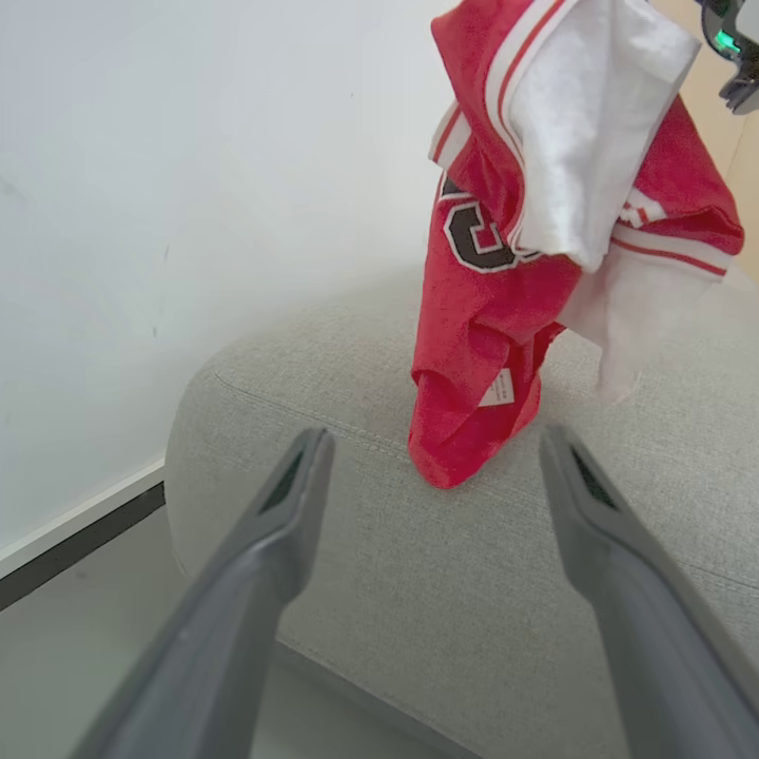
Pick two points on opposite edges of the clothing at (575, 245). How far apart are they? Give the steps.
Real span ≈ 16.2 cm
Opposite edges: (429, 236), (734, 255)
Span in the image = √((734 - 429)² + (255 - 236)²) = 306 px
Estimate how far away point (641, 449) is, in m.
0.36
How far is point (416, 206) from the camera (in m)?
1.15
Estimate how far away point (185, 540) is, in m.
0.46
